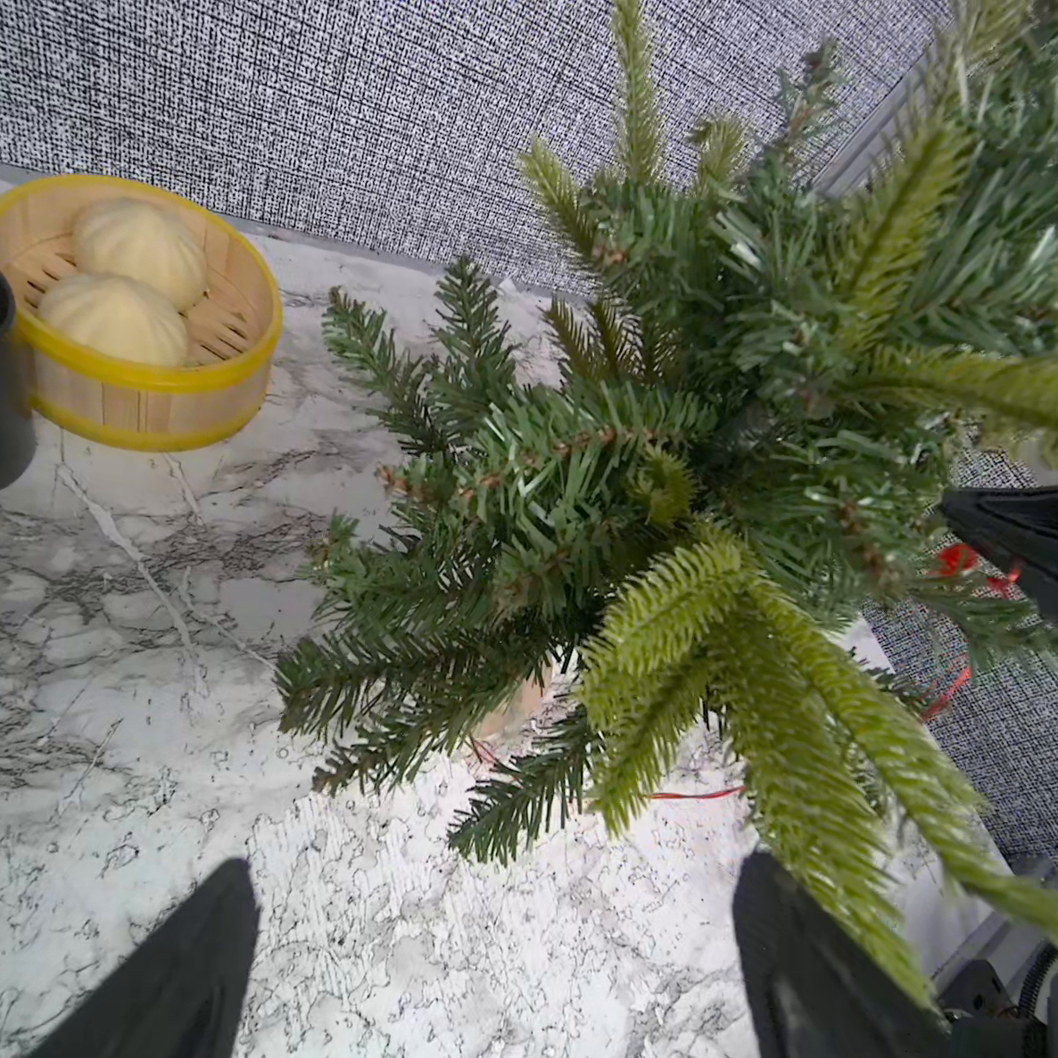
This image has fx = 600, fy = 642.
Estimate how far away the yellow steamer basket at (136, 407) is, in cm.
36.6
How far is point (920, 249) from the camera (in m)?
0.14
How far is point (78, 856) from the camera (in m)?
0.27
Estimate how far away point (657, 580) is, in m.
0.15
